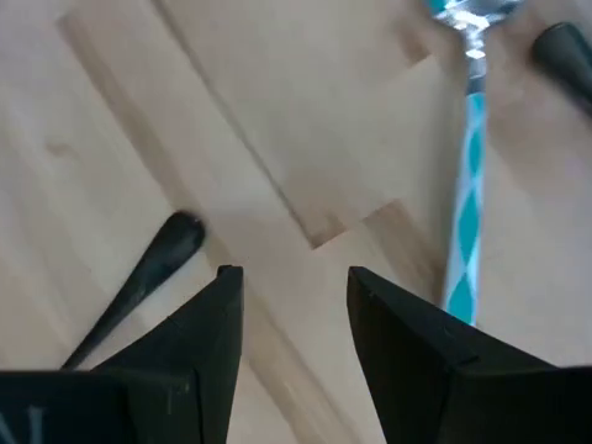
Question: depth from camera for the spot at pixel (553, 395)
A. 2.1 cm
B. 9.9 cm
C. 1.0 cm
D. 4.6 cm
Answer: D

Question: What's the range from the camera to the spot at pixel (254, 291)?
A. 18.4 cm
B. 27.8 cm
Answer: A

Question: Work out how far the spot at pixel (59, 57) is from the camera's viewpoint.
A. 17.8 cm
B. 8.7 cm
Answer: A

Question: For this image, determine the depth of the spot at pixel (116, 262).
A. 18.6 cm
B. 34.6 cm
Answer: A

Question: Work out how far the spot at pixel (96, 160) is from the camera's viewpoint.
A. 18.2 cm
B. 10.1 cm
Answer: A

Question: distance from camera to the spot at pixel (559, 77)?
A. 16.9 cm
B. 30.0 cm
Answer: A

